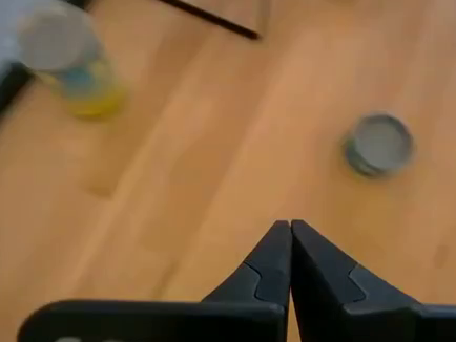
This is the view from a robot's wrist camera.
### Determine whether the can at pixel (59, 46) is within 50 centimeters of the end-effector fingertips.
yep

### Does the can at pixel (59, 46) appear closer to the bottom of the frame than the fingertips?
nope

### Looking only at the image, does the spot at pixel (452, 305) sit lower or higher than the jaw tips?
lower

